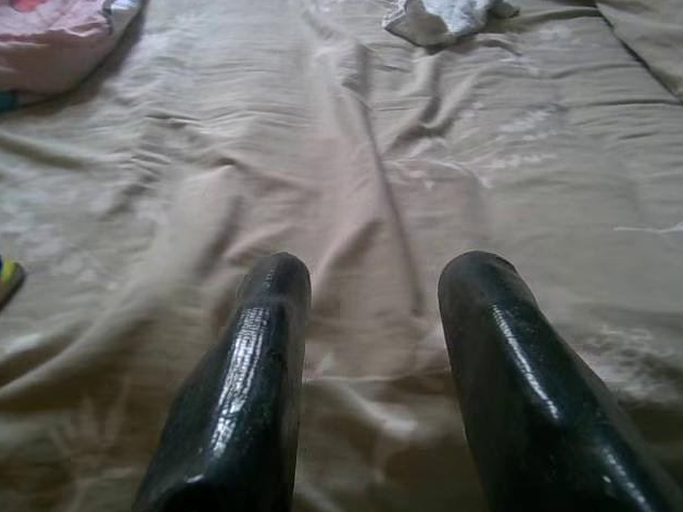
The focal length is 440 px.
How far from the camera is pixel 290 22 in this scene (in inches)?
22.87

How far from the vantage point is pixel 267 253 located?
31.8 centimetres

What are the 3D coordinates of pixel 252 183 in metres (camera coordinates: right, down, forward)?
(-0.075, -0.061, 0.373)

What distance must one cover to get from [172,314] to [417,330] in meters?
0.151

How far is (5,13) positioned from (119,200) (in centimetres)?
41.1

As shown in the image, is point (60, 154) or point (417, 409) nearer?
point (417, 409)

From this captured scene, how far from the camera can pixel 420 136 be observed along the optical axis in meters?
0.423

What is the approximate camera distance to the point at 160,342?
261 millimetres

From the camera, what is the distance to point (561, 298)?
295mm

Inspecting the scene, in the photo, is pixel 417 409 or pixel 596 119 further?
pixel 596 119

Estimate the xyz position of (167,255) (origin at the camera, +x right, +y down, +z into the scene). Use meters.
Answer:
(-0.124, 0.000, 0.315)

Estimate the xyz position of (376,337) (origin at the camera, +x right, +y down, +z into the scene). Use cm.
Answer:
(2.2, 5.1, 27.3)

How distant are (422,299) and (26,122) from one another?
0.433 meters

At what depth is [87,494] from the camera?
0.243m

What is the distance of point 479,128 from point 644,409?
28.5 centimetres

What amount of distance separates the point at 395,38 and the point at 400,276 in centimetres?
38.8

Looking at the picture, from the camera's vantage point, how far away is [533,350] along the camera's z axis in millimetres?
64

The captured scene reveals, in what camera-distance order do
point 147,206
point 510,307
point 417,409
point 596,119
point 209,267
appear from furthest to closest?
point 596,119 → point 147,206 → point 209,267 → point 417,409 → point 510,307

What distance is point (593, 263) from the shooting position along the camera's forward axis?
31.6 cm

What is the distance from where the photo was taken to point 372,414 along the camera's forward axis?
0.253 meters

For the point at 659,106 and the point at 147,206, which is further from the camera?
the point at 659,106

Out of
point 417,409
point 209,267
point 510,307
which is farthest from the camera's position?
point 209,267

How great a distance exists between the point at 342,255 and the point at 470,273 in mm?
222
